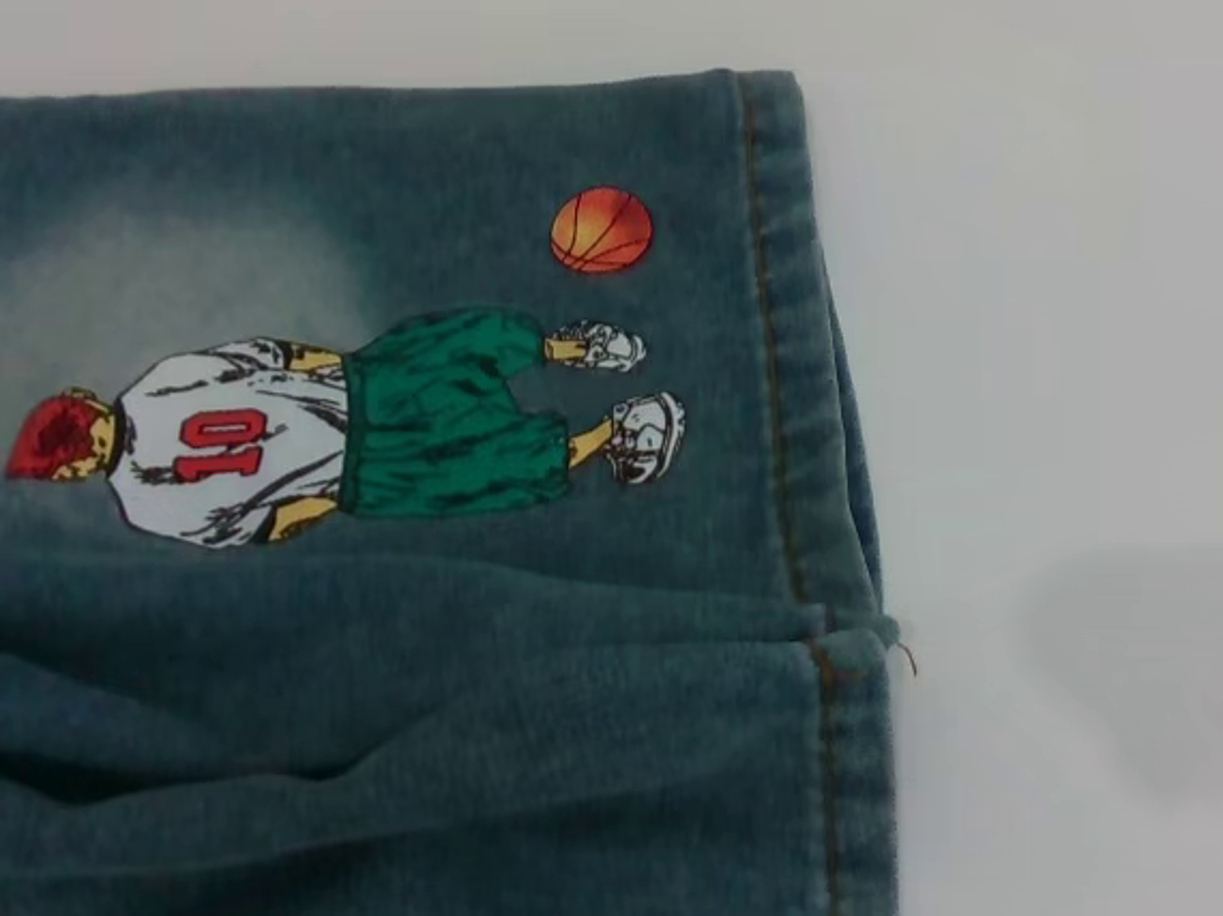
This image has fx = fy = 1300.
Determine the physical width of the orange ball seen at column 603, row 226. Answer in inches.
Approximately 1.0 inches.

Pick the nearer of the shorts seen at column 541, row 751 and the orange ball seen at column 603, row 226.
Closer: the shorts

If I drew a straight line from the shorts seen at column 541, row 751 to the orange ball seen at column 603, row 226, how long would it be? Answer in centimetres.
Best guess: 14.2 centimetres.

